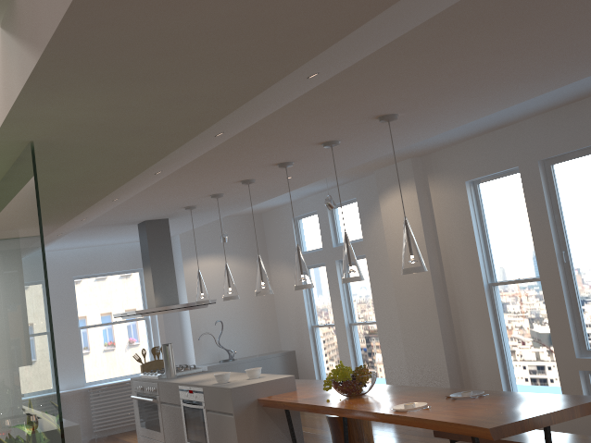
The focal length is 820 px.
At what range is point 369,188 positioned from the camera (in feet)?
31.0

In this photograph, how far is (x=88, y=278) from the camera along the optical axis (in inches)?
447

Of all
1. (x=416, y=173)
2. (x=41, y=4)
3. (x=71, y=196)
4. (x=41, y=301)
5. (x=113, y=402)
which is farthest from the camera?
(x=113, y=402)

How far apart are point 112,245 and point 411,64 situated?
8.20 m

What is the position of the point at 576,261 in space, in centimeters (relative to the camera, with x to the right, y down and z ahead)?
(234, 33, 695)

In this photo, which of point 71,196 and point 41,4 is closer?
point 41,4

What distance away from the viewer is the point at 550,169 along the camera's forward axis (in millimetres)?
7070

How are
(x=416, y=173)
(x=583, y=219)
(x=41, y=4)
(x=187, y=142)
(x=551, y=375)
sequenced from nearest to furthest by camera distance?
(x=41, y=4)
(x=187, y=142)
(x=583, y=219)
(x=551, y=375)
(x=416, y=173)

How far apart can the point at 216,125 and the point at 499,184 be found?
4.76 metres

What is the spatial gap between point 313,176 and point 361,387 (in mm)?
2109

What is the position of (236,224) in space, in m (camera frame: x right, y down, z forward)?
(-0.84, 0.04, 11.77)

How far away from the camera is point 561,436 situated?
5.38 m

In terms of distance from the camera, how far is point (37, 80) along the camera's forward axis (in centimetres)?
244

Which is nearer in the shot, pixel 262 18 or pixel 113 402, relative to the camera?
pixel 262 18

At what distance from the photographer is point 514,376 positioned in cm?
776

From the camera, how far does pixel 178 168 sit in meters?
5.88

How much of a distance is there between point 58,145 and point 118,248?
8272 millimetres

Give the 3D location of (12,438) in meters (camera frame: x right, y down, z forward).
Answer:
(-1.45, 1.11, 4.23)

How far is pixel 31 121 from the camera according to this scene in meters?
2.91

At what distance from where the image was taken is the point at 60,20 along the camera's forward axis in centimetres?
198

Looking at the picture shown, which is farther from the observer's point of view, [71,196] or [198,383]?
[198,383]

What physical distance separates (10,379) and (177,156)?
1423mm

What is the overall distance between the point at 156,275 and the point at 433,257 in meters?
2.96
